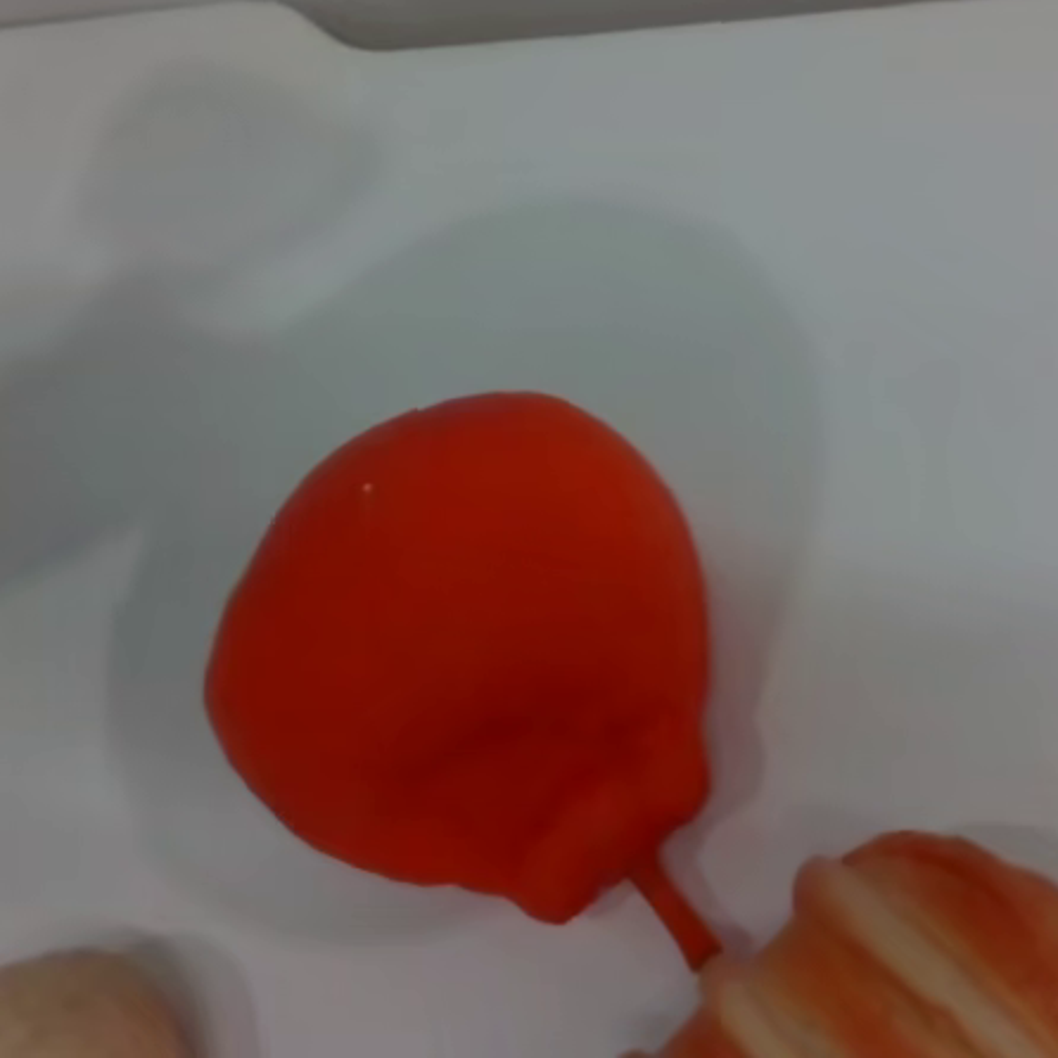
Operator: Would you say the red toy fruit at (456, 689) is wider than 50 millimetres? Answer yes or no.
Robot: Yes.
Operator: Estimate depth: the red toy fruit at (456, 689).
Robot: 216 millimetres.
